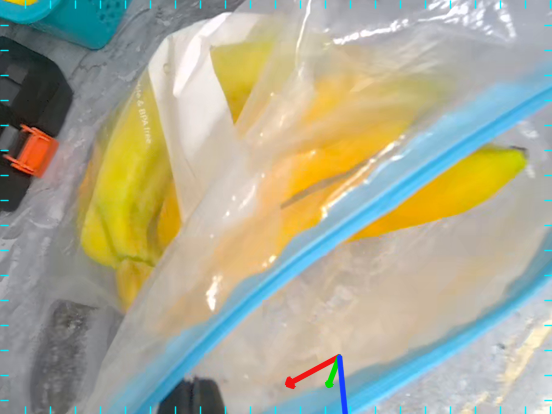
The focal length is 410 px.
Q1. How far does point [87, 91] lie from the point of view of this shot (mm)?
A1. 357

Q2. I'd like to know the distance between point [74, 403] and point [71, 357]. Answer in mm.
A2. 31

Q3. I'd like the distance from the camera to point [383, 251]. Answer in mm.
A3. 293

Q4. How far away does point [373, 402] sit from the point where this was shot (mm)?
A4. 269

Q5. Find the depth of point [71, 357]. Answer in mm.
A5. 306

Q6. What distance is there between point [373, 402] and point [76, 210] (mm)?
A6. 259

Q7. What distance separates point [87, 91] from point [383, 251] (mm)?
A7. 287

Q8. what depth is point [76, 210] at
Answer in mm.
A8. 332

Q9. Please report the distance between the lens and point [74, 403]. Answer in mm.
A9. 298

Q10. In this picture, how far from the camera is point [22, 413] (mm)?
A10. 302

